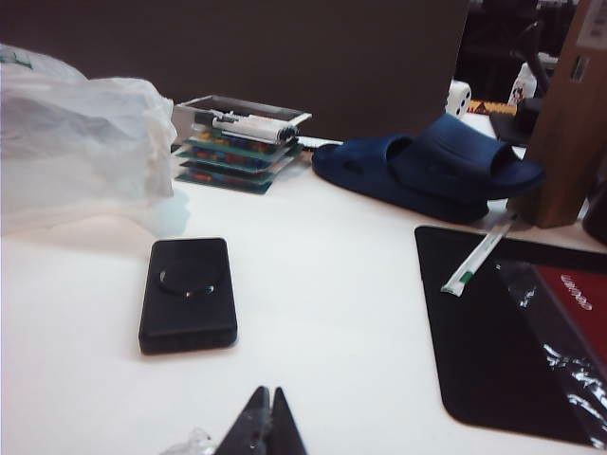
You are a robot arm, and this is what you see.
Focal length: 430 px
How far back from the lens is the black mat seen at (493, 332)?
A. 79 cm
B. 37 cm
Answer: B
How far back from the lens is the white wrapped straw seen at (476, 259)?
A. 46 cm
B. 100 cm
C. 217 cm
Answer: A
How far back from the lens is the point at (398, 188)?
A. 58 cm
B. 91 cm
C. 142 cm
Answer: A
How far back from the lens is the point at (64, 209)?
A. 49 cm
B. 230 cm
C. 23 cm
D. 106 cm
Answer: A
How far back from the lens is the point at (545, 159)?
A. 95 cm
B. 56 cm
Answer: B
How far back from the lens is the point at (482, 321)?
A. 18 cm
B. 38 cm
Answer: B
